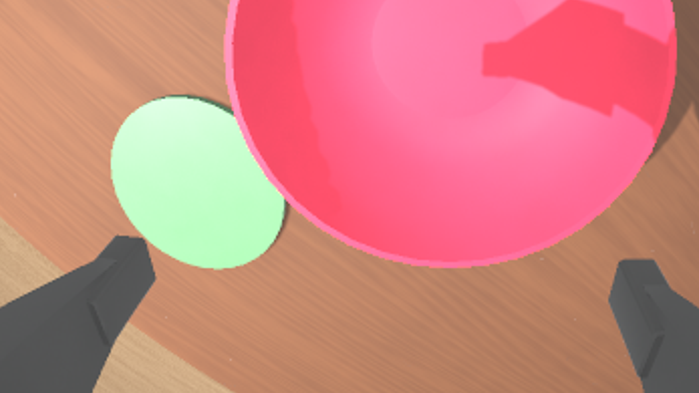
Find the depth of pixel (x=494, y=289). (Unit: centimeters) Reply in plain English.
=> The estimated depth of pixel (x=494, y=289) from the camera is 26.5 centimeters.
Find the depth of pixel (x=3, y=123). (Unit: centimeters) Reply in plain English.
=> The estimated depth of pixel (x=3, y=123) from the camera is 26.5 centimeters.
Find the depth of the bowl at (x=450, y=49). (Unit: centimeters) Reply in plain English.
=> The estimated depth of the bowl at (x=450, y=49) from the camera is 20.4 centimeters.
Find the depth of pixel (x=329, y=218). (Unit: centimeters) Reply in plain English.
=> The estimated depth of pixel (x=329, y=218) from the camera is 20.6 centimeters.
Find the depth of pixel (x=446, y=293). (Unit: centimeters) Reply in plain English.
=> The estimated depth of pixel (x=446, y=293) from the camera is 27.1 centimeters.
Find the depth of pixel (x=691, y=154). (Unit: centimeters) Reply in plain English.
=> The estimated depth of pixel (x=691, y=154) from the camera is 21.0 centimeters.
